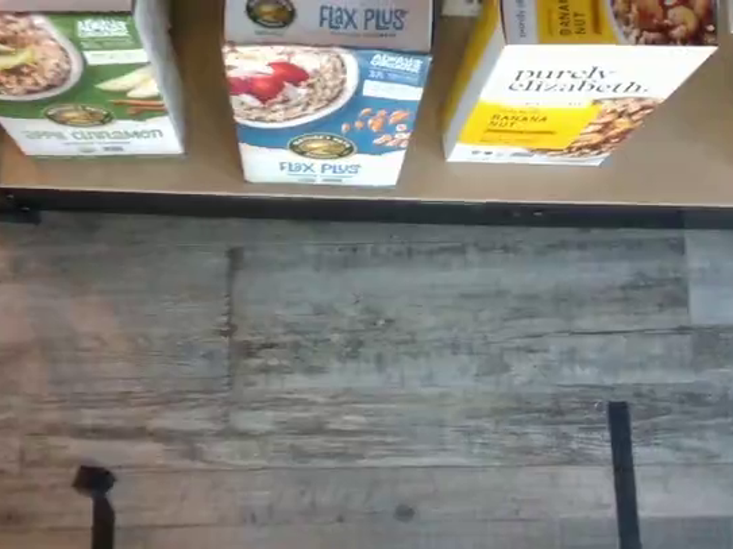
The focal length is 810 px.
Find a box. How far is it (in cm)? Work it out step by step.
Location: (560, 77)
Opposite edges: (455, 82), (681, 82)
Apparent size = 681 - 455 = 226 px
Physical size ≈ 15.9 cm
Distance = focal length · physical size / apparent size = 810 · 15.9 / 226 = 57.0 cm
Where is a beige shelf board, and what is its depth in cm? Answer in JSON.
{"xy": [687, 158], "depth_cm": 69.8}
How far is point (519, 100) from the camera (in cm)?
56.1
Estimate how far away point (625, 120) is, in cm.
59.6
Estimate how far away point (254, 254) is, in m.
0.747
